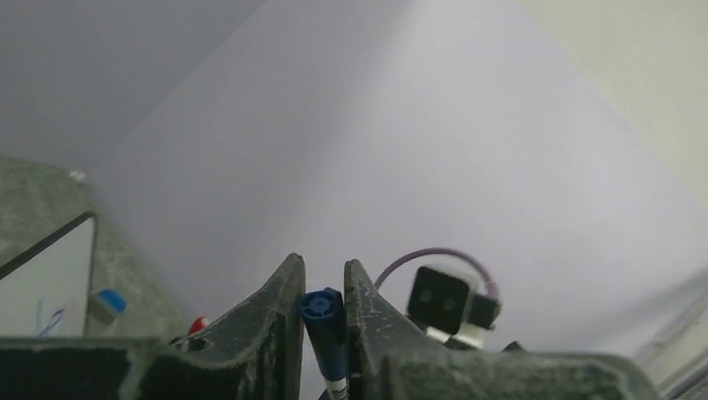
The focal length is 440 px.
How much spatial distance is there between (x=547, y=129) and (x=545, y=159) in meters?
0.056

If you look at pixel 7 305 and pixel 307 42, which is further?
pixel 307 42

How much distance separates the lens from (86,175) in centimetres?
88.7

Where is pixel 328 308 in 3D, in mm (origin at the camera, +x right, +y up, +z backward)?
(-8, -32, -127)

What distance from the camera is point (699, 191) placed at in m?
0.776

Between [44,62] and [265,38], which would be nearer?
[44,62]

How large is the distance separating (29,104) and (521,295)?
2.882 ft

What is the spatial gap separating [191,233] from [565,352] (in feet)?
2.401

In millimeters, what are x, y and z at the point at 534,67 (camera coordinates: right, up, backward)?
(334, 247, -821)

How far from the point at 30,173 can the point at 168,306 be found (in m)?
0.326

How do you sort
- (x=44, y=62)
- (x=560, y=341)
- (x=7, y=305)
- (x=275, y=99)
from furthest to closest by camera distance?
(x=275, y=99) > (x=560, y=341) > (x=44, y=62) > (x=7, y=305)

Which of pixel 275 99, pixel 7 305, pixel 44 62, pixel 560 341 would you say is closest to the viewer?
pixel 7 305

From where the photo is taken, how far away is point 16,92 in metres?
0.641

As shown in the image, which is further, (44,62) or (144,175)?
(144,175)

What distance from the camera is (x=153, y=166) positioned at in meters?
0.879

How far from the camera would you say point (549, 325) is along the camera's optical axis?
76.8 cm

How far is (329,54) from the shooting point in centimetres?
86.3

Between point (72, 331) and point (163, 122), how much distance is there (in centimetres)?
57.4

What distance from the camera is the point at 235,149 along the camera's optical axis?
864 mm

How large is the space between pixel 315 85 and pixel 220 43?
0.715 ft

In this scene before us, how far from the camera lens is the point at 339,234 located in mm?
822

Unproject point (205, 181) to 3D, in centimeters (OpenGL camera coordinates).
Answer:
(-29.7, 3.6, -86.3)

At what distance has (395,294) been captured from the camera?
0.800m
